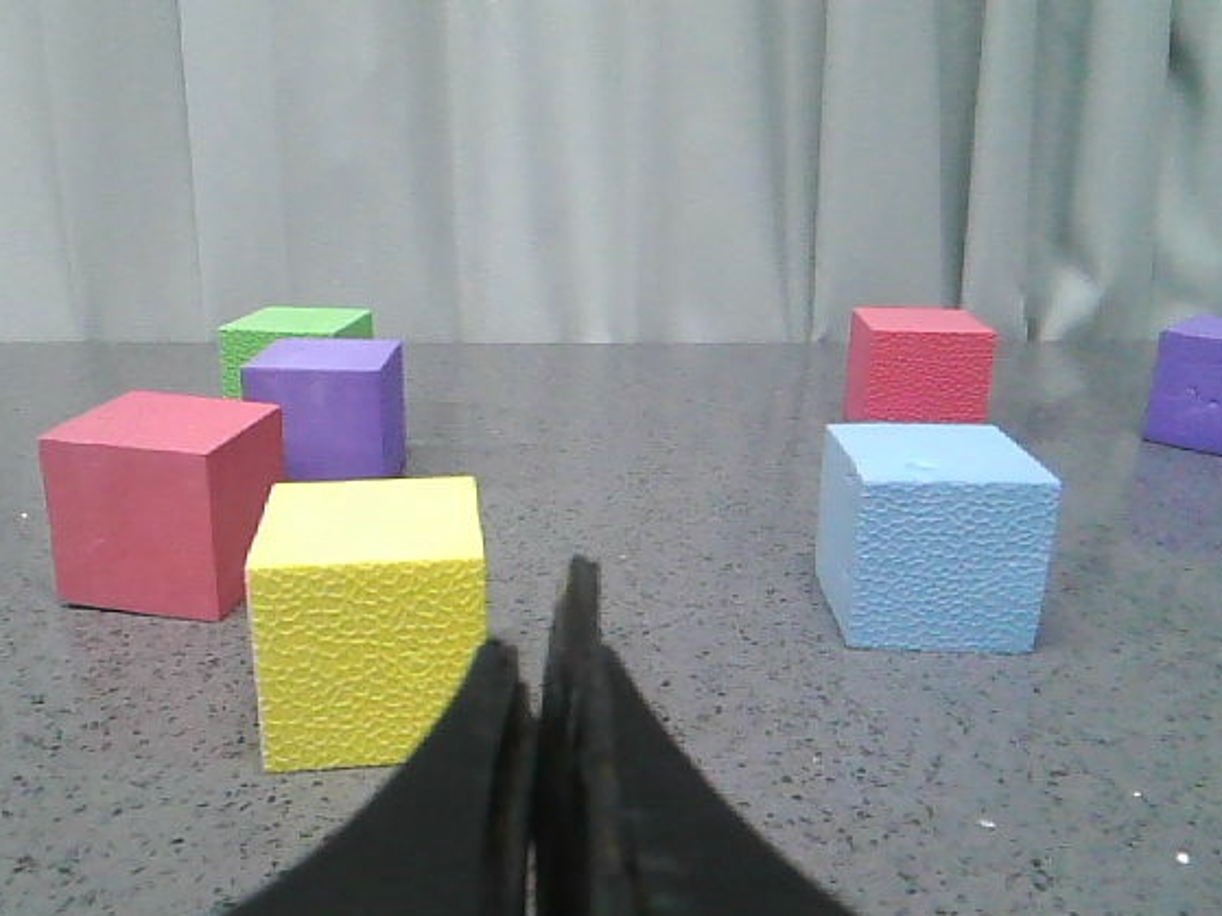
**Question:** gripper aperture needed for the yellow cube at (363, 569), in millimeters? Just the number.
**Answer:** 59

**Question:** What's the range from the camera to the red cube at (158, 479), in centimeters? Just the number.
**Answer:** 35.1

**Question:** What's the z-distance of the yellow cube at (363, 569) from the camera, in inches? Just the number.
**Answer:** 10.6

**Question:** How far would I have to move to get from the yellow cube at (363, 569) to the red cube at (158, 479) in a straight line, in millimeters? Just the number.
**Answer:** 118

